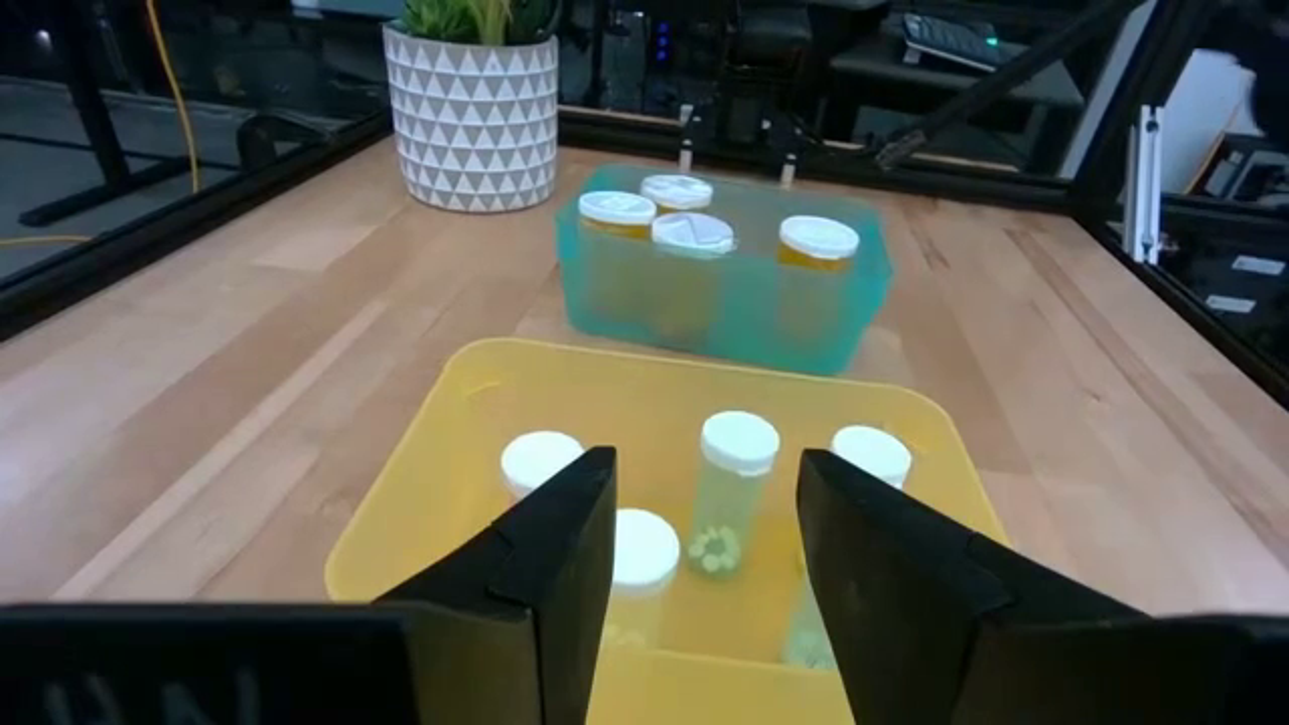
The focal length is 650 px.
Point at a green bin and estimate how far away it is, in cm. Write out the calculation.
Position in the image: (720, 303)
Edges: (555, 241), (885, 294)
Size in the image = √((885 − 555)² + (294 − 241)²) = 334 px
Real size ≈ 18.2 cm
Distance from the camera = focal length × real size ÷ size in the image = 650 × 18.2 ÷ 334 = 35.4 cm
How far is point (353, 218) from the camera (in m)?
0.504
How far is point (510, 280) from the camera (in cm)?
44.4
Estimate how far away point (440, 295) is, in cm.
41.9
